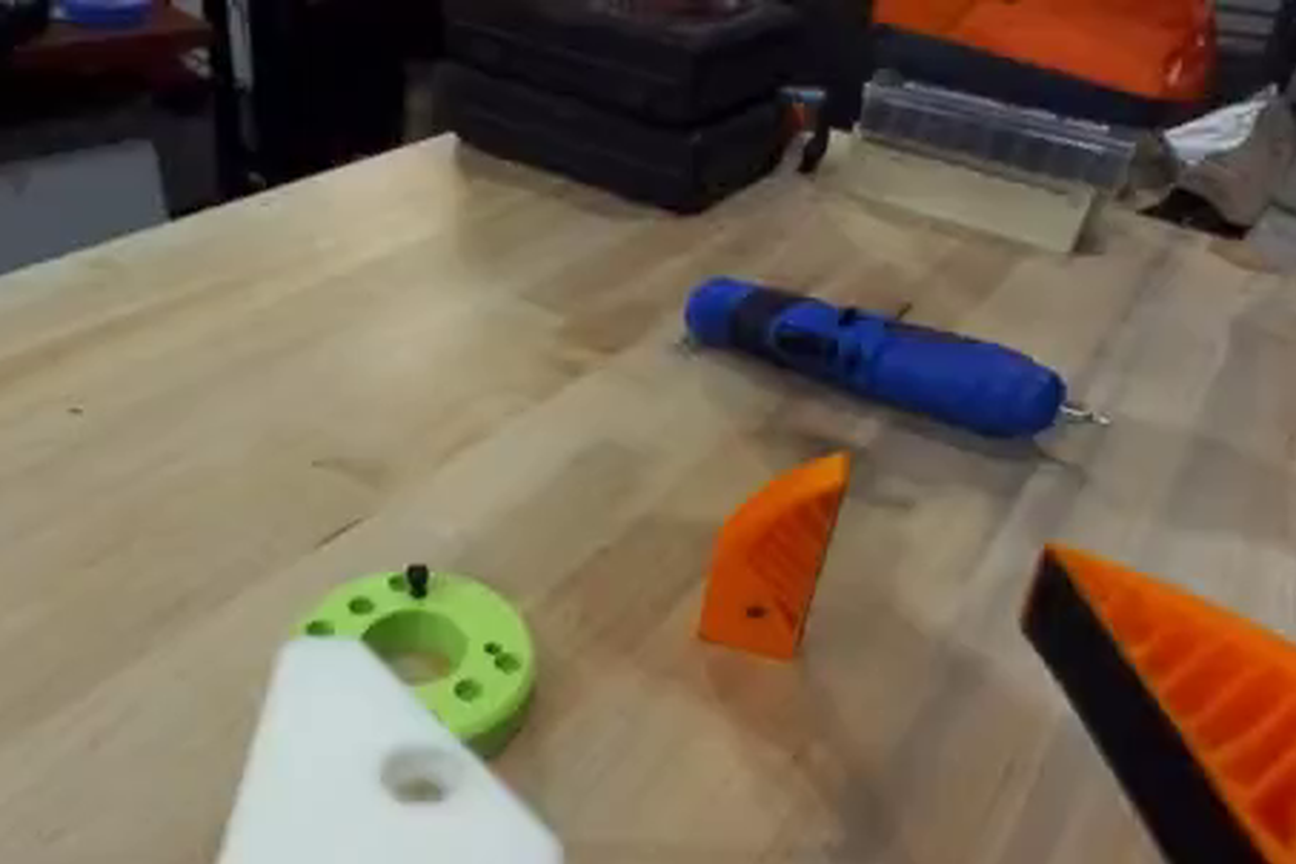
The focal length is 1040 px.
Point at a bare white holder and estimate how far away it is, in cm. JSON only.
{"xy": [376, 831], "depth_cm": 10.2}
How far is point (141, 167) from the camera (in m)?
1.547
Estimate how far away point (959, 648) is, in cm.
42.8
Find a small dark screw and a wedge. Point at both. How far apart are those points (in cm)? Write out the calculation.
Small dark screw: pixel (413, 582), depth ≈ 39.1 cm
Wedge: pixel (773, 559), depth ≈ 38.6 cm
Offset in the image plane ≈ 13.5 cm
Depth offset = 39.1 - 38.6 = 0.5 cm
Straight-line distance = sqrt(offset in the image plane^2 + depth offset^2) = sqrt(13.5^2 + 0.5^2) = 13.5 cm
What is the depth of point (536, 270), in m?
0.686
